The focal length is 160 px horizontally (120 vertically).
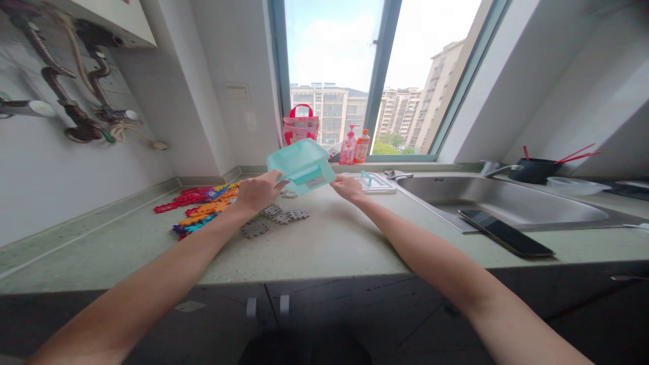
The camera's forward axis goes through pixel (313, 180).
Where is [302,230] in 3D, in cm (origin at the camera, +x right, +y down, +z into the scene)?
(-2.7, 15.7, 37.2)

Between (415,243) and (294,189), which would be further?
(294,189)

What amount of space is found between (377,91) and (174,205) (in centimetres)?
101.0

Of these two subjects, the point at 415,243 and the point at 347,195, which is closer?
the point at 415,243

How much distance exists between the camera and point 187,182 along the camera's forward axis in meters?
0.652

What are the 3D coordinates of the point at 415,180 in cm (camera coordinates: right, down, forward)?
(49.9, -0.2, 76.9)

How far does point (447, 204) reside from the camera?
77.9 cm

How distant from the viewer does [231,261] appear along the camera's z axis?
29.0 centimetres

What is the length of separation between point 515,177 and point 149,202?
147.3 centimetres

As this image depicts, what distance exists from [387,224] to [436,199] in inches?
25.81

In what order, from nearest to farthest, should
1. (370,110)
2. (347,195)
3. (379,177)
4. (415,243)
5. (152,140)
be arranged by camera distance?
1. (415,243)
2. (347,195)
3. (152,140)
4. (379,177)
5. (370,110)

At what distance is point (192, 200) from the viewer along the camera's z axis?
0.507 metres

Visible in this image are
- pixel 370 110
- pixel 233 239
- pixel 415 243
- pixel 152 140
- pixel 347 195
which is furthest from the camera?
pixel 370 110

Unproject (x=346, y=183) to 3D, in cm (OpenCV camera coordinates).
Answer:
(9.2, 1.1, 44.7)

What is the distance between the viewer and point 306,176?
408 mm

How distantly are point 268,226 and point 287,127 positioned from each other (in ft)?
1.717

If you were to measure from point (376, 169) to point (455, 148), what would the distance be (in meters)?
0.448

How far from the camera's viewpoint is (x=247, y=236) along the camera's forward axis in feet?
1.153

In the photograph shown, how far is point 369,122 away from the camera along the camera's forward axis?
807 mm

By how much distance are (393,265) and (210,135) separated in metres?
0.737

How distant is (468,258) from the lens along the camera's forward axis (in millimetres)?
226

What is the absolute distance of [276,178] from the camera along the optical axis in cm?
36.9
